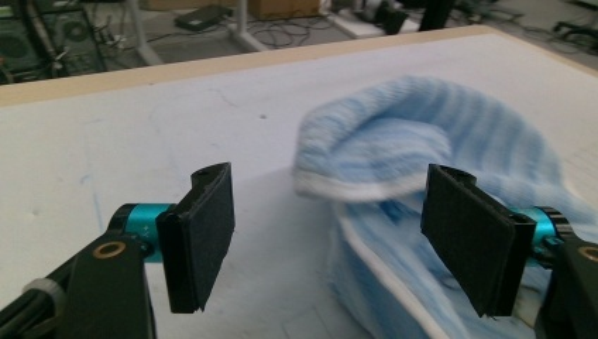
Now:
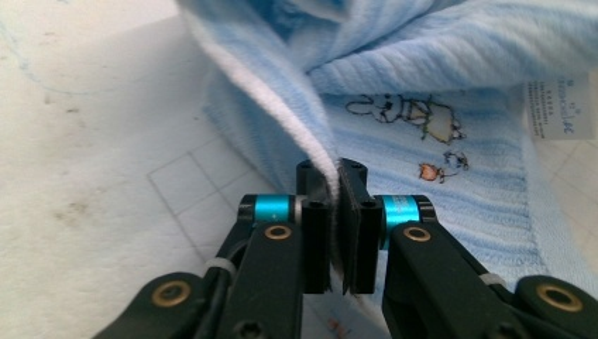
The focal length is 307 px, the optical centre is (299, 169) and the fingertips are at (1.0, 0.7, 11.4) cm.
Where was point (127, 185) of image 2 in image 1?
[266, 333]
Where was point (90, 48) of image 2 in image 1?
[235, 191]
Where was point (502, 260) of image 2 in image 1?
out of view
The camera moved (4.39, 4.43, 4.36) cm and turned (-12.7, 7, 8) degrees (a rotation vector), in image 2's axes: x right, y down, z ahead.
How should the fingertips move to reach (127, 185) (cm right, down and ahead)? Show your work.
Match in image 1: (266, 333)
Lens distortion: small
With the camera's turn undone = (266, 333) rotated by (12.7, -7, -8) degrees = (249, 261)
Shift in x = 249 − 127 = 122 px
Pixels from centre = 249 − 299 = -50 px
Depth = (focal length × move right − pixels from centre × move ahead) ÷ shift = (307 × 4.39 − (-50) × 4.36) ÷ 122 = (1347.73 − (-218)) ÷ 122 = 1565.73 ÷ 122 = 12.8 cm
Right of the camera = (x − centre x) × depth ÷ focal length = (127 − 299) × 12.8 ÷ 307 = -7.2 cm
Down from the camera = (y − centre y) × depth ÷ focal length = (185 − 169) × 12.8 ÷ 307 = 0.7 cm
Offset = (right, down, depth) − fingertips = (-7.2, 0.7, 12.8) − (1.0, 0.7, 11.4) = (-8.2, 0.0, 1.4) cm
Between the fingers? no
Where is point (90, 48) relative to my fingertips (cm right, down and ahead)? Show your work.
Match in image 1: (235, 191)
Lens distortion: small
With the camera's turn undone = (235, 191) rotated by (12.7, -7, -8) degrees = (193, 134)
Shift in x = 193 − 90 = 103 px
Pixels from centre = 193 − 299 = -106 px
Depth = (focal length × move right − pixels from centre × move ahead) ÷ shift = (307 × 4.39 − (-106) × 4.36) ÷ 103 = (1347.73 − (-462.16)) ÷ 103 = 1809.89 ÷ 103 = 17.6 cm
Right of the camera = (x − centre x) × depth ÷ focal length = (90 − 299) × 17.6 ÷ 307 = -12.0 cm
Down from the camera = (y − centre y) × depth ÷ focal length = (48 − 169) × 17.6 ÷ 307 = -6.9 cm
Offset = (right, down, depth) − fingertips = (-12.0, -6.9, 17.6) − (1.0, 0.7, 11.4) = (-13.0, -7.6, 6.2) cm
Between the fingers? no
